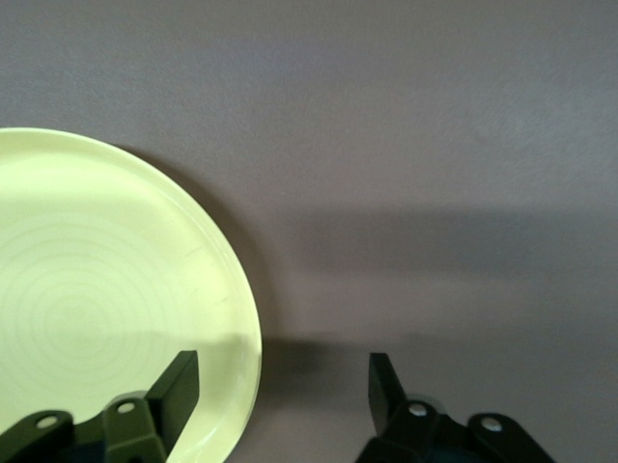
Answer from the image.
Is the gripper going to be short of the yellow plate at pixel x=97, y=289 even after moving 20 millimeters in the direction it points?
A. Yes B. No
B
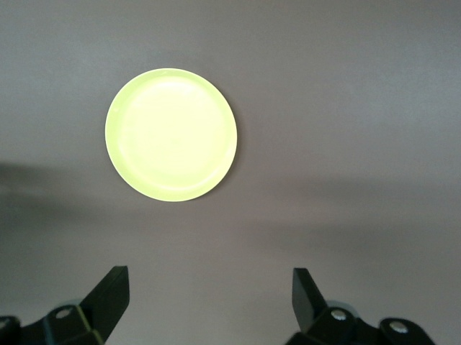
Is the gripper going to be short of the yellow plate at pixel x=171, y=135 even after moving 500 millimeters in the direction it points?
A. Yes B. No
B
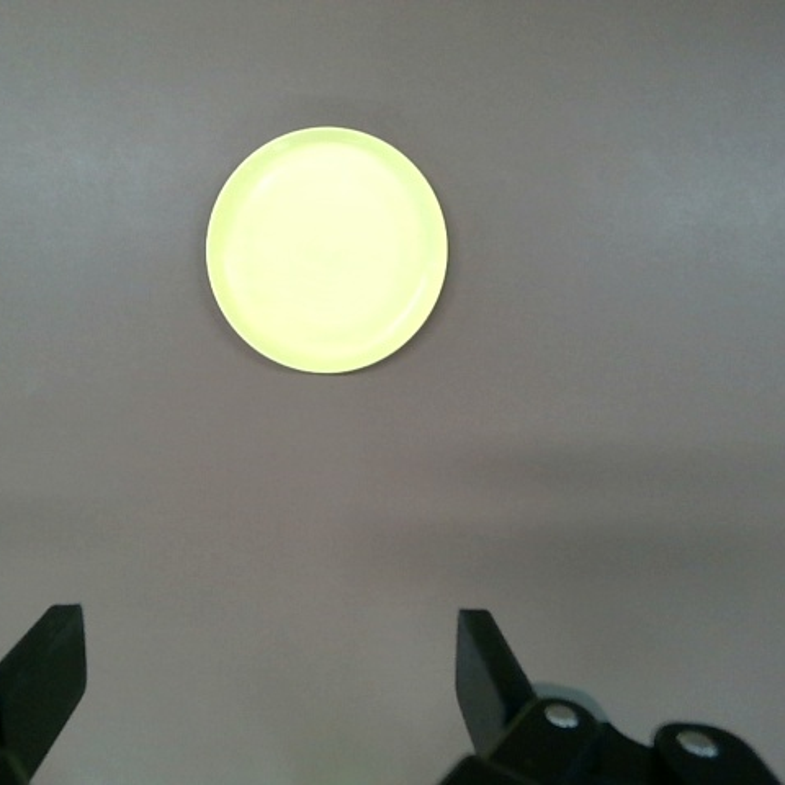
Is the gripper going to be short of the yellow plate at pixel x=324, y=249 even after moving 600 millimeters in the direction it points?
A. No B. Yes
A
